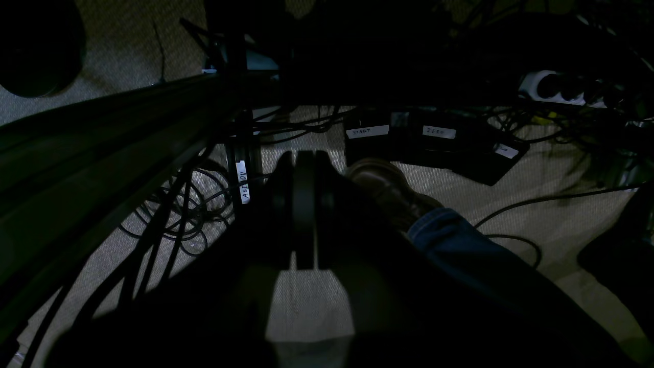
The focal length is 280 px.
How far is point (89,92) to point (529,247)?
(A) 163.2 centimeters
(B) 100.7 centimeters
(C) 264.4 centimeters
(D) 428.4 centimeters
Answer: (B)
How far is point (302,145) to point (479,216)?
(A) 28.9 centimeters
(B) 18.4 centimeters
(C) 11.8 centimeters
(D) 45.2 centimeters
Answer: (D)
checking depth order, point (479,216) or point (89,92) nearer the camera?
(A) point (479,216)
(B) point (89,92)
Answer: (B)
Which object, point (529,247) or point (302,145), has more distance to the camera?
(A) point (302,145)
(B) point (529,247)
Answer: (B)
